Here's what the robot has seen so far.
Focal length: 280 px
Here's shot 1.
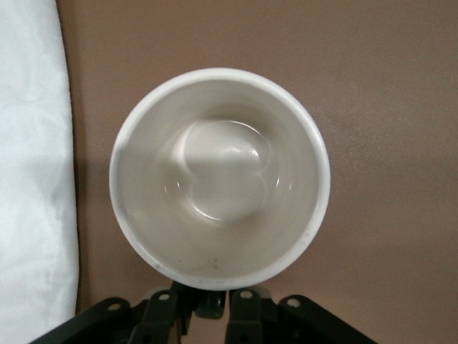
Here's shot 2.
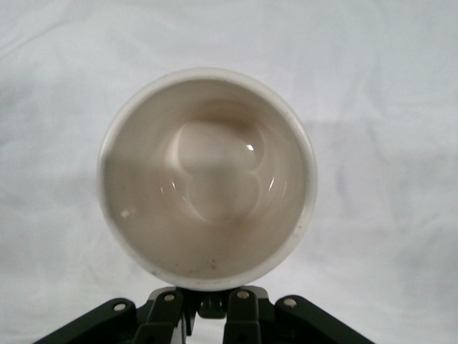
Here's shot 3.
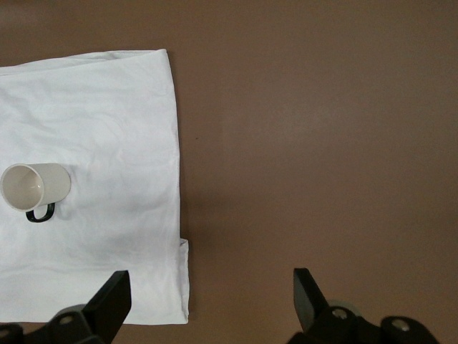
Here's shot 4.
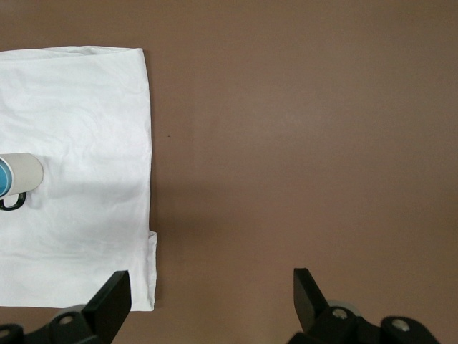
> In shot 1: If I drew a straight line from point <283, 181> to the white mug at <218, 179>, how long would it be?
4.3 cm.
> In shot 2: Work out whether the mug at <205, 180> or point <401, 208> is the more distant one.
Point <401, 208>.
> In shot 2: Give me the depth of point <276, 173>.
18.3 cm.
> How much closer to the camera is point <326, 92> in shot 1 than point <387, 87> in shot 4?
40.6 cm.
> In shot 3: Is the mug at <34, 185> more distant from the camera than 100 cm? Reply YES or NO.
NO.
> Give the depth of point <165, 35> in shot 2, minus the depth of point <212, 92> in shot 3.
-33.7 cm.
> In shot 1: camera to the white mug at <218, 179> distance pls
18.6 cm.
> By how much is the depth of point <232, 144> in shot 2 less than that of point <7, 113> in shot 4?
42.7 cm.
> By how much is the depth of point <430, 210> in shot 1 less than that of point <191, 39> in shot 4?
41.1 cm.
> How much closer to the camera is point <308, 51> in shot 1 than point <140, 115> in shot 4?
42.4 cm.
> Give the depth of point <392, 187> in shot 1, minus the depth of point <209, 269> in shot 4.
-45.9 cm.
